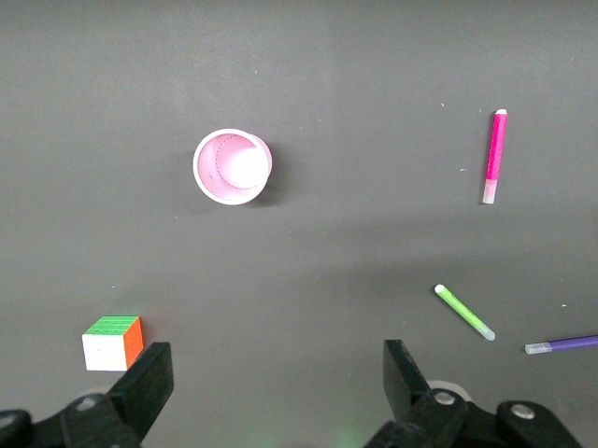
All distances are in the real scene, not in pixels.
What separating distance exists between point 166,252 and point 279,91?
295 millimetres

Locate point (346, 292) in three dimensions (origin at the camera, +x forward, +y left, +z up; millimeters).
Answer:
(574, -70, -102)

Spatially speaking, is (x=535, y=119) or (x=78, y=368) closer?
(x=535, y=119)

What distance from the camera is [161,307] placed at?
58.1 cm

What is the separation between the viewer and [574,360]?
1.984ft

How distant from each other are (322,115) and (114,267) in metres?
0.395

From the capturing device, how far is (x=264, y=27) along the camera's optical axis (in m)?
0.483

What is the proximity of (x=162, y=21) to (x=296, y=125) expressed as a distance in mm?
225

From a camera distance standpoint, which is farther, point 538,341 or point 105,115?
point 538,341

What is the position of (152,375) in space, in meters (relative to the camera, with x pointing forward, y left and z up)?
(0.132, 0.055, -0.054)

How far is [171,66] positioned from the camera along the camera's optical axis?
0.494m

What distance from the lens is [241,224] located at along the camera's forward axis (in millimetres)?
548

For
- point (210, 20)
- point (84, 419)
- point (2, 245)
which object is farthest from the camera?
point (2, 245)

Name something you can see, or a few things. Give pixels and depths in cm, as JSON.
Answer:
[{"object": "pink cup", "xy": [232, 165], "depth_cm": 52.5}]

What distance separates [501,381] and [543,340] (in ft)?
0.323

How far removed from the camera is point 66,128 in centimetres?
51.4

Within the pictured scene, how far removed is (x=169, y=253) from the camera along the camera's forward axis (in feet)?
1.833

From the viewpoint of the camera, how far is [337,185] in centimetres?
53.4
